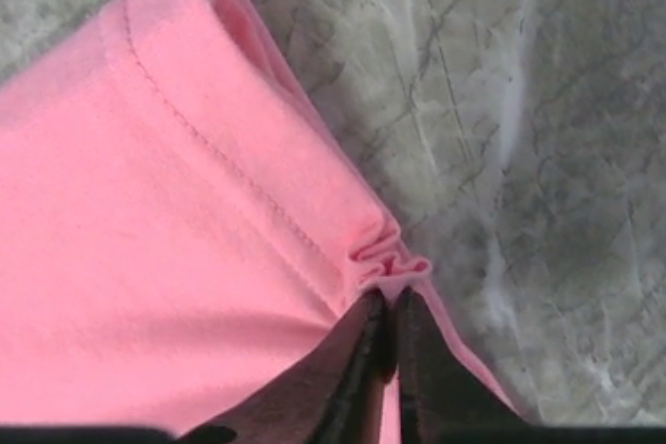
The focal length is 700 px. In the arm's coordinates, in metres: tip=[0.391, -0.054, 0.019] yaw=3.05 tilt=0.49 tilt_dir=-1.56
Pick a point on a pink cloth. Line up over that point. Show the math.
Pink cloth: pixel (143, 227)
Spot straight below the gripper: (395, 293)
Error right in the picture ≈ -0.055 m
Error up in the picture ≈ 0.016 m
Picture right, in the arm's axes = (cos(yaw), sin(yaw)) = (cos(3.05), sin(3.05)) = (-0.996, 0.091)
Picture up, in the arm's axes = (-sin(yaw), cos(yaw)) = (-0.091, -0.996)
Move = error right × picture right + error up × picture up = -0.055 × (-0.996, 0.091) + 0.016 × (-0.091, -0.996) = (0.053, -0.021) m
New position = tip + move = (0.391, -0.054) + (0.053, -0.021) = (0.444, -0.075) m
Length of the move = √(0.053² + (-0.021)²) = 0.057 m
Lined up already (within 0.02 m)? 0.057 ≥ 0.02, so no
